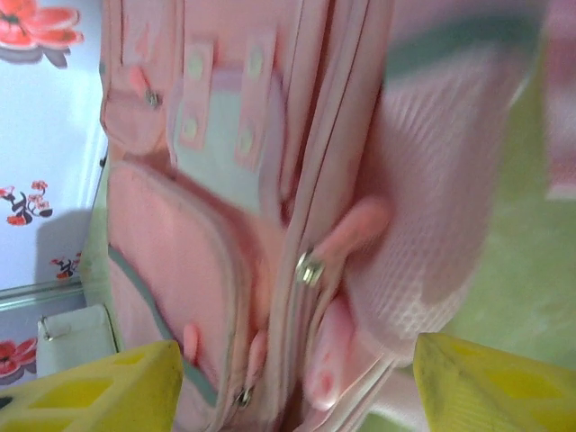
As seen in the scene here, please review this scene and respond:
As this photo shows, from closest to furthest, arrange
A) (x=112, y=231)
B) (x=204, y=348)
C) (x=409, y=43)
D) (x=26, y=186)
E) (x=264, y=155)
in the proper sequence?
1. (x=409, y=43)
2. (x=264, y=155)
3. (x=204, y=348)
4. (x=112, y=231)
5. (x=26, y=186)

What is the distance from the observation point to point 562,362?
0.413ft

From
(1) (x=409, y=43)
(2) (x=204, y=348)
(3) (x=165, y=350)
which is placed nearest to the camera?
(3) (x=165, y=350)

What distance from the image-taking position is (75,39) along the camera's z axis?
0.372 m

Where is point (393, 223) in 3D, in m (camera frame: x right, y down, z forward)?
(0.034, 0.002, 0.117)

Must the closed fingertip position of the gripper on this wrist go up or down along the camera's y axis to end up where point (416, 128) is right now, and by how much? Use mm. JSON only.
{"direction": "up", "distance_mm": 63}

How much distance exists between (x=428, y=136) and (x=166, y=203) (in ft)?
0.550

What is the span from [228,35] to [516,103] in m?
0.129

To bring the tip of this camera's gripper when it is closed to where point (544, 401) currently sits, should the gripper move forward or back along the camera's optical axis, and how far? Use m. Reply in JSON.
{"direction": "back", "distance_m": 0.034}

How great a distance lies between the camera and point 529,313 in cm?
13.2

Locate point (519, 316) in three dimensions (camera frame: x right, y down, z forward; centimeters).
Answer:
(8.9, 3.9, 13.5)

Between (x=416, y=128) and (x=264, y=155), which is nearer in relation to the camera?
(x=416, y=128)

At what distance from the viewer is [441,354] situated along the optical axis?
7.7 cm

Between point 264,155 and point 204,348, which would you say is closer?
point 264,155

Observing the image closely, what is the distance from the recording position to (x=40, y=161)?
1.591 ft

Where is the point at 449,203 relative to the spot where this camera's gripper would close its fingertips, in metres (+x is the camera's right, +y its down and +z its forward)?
(0.046, -0.040, 0.012)

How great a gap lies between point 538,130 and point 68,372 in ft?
0.521

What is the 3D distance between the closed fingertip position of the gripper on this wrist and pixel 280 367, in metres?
0.073

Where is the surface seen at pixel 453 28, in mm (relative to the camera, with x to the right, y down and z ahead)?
(46, -53, 97)

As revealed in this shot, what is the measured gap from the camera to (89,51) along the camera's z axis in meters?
0.389

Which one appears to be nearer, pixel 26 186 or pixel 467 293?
pixel 467 293

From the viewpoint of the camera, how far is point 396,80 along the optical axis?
4.30 inches

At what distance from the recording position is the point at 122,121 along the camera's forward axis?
0.941 ft

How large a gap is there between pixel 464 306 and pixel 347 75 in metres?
0.108

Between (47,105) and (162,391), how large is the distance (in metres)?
0.466

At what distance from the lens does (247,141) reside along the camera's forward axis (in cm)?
16.4

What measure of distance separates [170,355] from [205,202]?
0.122 m
